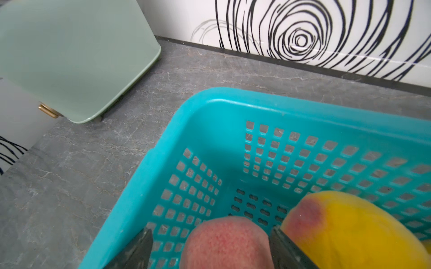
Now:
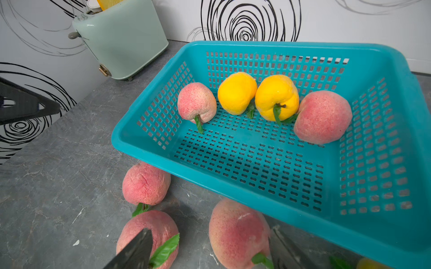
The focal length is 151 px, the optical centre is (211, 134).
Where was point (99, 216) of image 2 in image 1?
out of view
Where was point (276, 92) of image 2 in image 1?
out of view
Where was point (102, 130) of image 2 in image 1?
[37, 242]
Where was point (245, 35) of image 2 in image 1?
[301, 38]
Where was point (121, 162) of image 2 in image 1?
out of view
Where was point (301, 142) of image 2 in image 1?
out of view
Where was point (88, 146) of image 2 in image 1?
out of view
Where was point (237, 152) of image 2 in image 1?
out of view
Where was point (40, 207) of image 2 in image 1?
out of view
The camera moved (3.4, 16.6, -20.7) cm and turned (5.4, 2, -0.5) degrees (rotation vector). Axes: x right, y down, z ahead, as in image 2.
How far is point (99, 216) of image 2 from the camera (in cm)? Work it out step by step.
In image 1: out of view, so can't triangulate
Estimated depth ≈ 27.0 cm
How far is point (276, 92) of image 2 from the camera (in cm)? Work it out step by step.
In image 1: out of view, so can't triangulate
Estimated depth ≈ 24.8 cm
